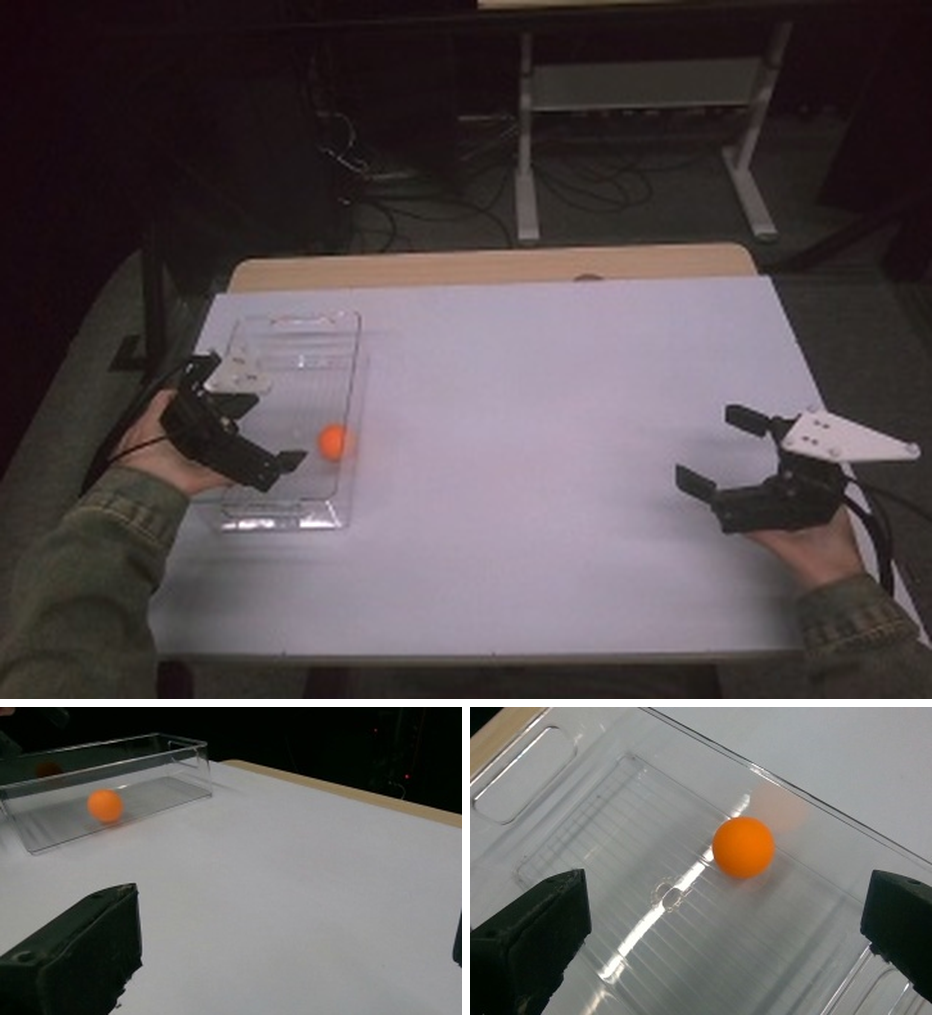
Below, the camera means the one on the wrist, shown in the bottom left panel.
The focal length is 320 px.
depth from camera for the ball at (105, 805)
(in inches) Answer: 15.3 in
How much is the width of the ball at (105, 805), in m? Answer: 0.039 m
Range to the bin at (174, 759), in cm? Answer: 43.0 cm
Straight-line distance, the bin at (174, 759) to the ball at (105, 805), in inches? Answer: 4.2 in
